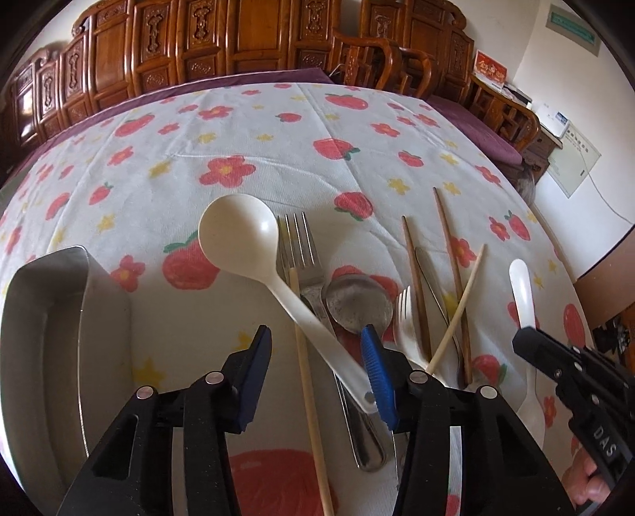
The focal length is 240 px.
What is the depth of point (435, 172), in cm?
26.7
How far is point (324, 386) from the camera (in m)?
0.132
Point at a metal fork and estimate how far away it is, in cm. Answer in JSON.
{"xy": [298, 251], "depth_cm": 17.7}
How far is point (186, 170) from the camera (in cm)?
21.3
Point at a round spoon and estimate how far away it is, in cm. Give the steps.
Pixel: (358, 301)
Endpoints: (325, 301), (393, 307)
Apparent size = √((393 − 325)² + (307 − 301)²) = 68 px
True size ≈ 4.7 cm
Distance from the camera = focal length × true size / apparent size = 240 × 4.7 / 68 = 16.6 cm
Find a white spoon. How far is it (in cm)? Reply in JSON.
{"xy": [237, 226], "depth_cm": 16.0}
